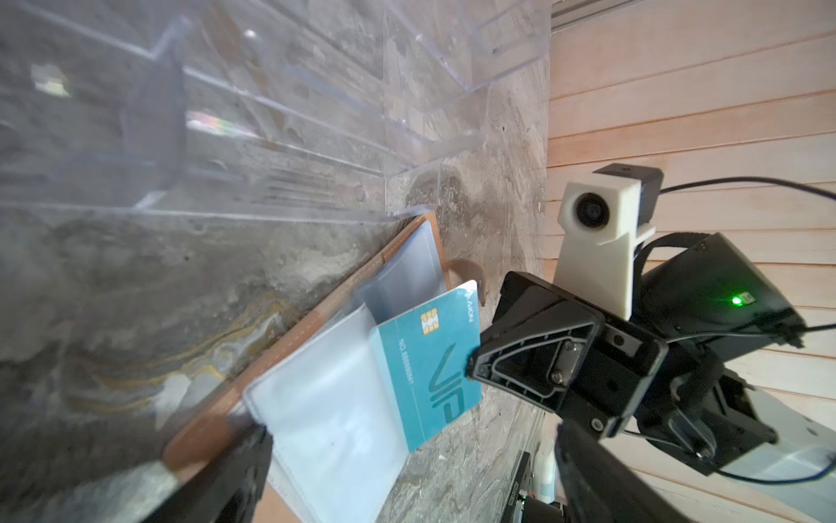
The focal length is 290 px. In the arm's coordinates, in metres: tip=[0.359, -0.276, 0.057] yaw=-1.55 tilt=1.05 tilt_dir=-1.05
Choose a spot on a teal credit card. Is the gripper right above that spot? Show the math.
Teal credit card: pixel (431, 338)
Going straight down, the gripper lands at: (332, 402)
Error right in the image ~ 0.045 m
Error up in the image ~ 0.016 m
Image right, in the arm's axes = (cos(yaw), sin(yaw)) = (cos(-1.55), sin(-1.55)) = (0.021, -1.000)
Image up, in the arm's axes = (-sin(yaw), cos(yaw)) = (1.000, 0.021)
Move = error right * image right + error up * image up = 0.045 * (0.021, -1.000) + 0.016 * (1.000, 0.021) = (0.017, -0.045) m
Target = tip + move = (0.359, -0.276) + (0.017, -0.045) = (0.376, -0.321) m
Length of the move = sqrt(0.017**2 + (-0.045)**2) = 0.048 m
Lined up (within 0.02 m)? 0.048 >= 0.02, so no
